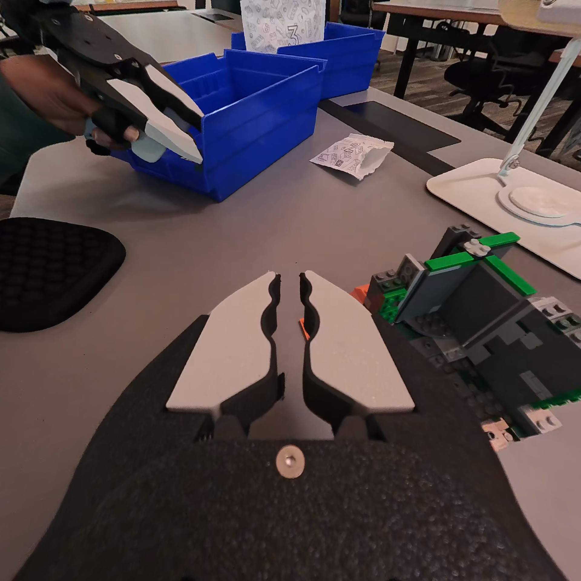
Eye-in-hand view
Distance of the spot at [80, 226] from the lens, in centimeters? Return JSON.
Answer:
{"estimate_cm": 27.4}
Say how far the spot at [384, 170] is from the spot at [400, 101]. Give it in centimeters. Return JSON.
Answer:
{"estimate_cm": 33.9}
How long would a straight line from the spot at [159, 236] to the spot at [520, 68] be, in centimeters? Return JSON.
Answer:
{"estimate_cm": 201.2}
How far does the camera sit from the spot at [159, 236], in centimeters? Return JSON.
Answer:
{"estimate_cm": 28.9}
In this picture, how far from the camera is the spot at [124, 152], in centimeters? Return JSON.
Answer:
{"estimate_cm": 33.7}
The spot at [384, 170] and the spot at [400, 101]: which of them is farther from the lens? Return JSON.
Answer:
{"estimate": "spot at [400, 101]"}
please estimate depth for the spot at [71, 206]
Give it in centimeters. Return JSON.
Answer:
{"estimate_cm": 32.9}
